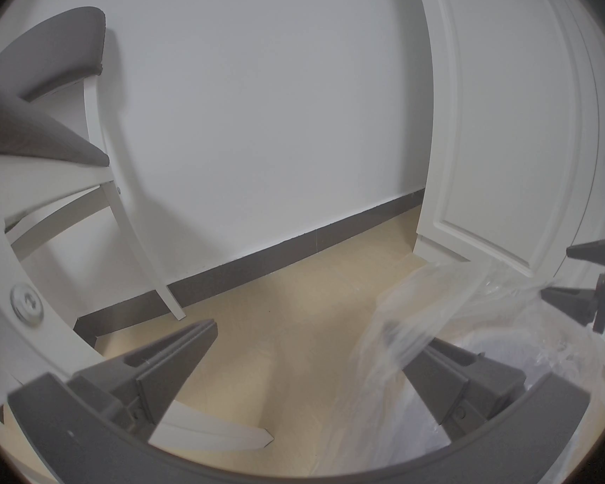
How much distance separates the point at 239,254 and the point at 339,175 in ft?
1.245

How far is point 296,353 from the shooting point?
350mm

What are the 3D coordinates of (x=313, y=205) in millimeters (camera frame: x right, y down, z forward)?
(32, -110, 540)

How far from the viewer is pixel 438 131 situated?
341mm

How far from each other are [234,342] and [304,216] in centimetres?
38.7

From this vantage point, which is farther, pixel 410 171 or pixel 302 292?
pixel 410 171

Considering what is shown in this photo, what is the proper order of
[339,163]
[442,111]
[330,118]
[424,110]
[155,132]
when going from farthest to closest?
[424,110], [339,163], [330,118], [442,111], [155,132]

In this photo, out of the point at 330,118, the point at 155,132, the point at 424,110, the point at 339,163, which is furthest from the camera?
the point at 424,110

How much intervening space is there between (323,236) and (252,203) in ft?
0.887

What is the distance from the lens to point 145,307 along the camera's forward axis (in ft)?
1.282

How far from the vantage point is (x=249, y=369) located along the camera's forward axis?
323 mm

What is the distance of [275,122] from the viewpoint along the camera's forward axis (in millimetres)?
375

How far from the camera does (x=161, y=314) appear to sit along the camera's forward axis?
1.396ft

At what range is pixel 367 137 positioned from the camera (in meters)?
0.523

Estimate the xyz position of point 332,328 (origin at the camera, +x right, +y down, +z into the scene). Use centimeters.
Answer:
(7.0, 19.7, 39.3)

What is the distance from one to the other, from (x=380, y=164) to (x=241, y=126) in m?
0.497

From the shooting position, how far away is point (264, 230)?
497 millimetres

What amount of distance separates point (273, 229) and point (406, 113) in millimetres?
683

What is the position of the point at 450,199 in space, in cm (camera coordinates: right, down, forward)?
(38.7, -10.7, 38.8)

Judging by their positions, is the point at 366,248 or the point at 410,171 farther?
the point at 410,171

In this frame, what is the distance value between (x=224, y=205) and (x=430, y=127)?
965mm

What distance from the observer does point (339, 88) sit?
402 millimetres

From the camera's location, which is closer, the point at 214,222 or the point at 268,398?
the point at 268,398
